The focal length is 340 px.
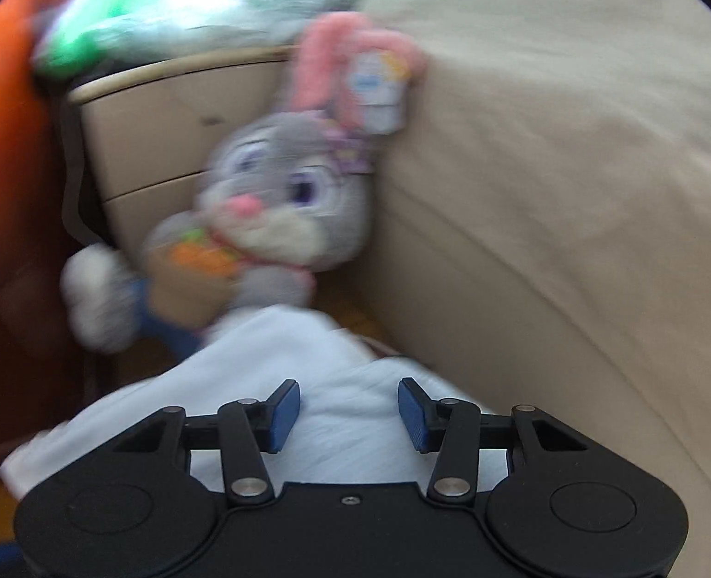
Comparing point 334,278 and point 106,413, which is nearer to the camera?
point 106,413

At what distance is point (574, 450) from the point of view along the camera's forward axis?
0.065 meters

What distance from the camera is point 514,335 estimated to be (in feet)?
0.948

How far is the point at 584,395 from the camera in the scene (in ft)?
0.764

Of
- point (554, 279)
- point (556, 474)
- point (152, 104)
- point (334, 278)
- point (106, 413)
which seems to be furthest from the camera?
point (334, 278)

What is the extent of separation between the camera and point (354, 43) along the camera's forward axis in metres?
0.311

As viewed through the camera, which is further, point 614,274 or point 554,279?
point 554,279

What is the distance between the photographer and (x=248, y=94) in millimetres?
393

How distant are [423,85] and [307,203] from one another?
0.572 feet

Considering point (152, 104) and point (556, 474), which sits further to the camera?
point (152, 104)

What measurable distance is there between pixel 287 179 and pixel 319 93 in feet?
0.415

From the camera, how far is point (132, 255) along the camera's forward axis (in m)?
0.430

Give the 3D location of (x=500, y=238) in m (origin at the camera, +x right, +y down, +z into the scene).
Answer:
(0.126, -0.045, 0.278)

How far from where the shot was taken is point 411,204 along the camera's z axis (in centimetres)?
36.3

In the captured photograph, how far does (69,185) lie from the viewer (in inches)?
13.05

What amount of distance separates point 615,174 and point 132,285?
1.515ft

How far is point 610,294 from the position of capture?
0.651 ft

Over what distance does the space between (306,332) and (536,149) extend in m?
0.217

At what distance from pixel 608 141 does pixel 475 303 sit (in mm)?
201

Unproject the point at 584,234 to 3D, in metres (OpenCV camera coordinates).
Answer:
(0.168, -0.042, 0.208)

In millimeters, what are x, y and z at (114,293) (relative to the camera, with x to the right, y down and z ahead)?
(-261, 1, 304)

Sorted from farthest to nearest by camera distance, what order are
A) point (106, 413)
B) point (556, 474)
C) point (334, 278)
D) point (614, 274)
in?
point (334, 278) → point (614, 274) → point (106, 413) → point (556, 474)

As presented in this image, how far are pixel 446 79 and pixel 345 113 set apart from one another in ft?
0.406
